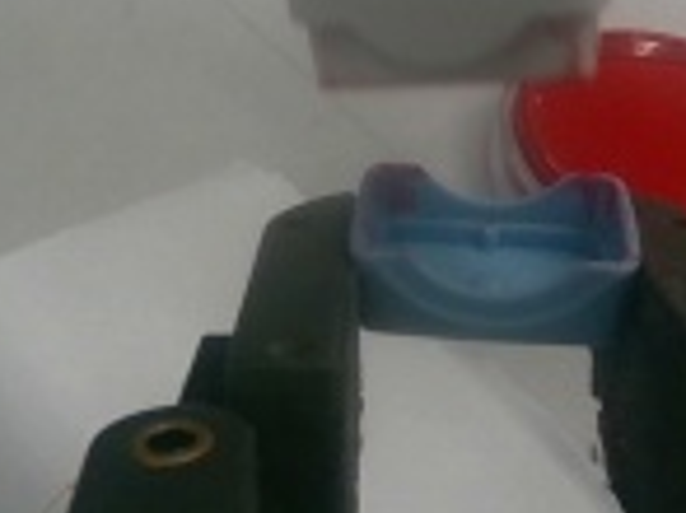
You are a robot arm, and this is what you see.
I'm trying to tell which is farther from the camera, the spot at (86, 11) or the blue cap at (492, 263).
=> spot at (86, 11)
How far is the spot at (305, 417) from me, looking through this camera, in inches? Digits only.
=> 2.7
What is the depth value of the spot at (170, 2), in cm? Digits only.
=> 23.2
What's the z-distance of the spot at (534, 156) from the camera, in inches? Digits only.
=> 7.7
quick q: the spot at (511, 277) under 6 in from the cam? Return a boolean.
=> true
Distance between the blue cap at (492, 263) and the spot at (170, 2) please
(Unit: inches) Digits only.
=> 6.7
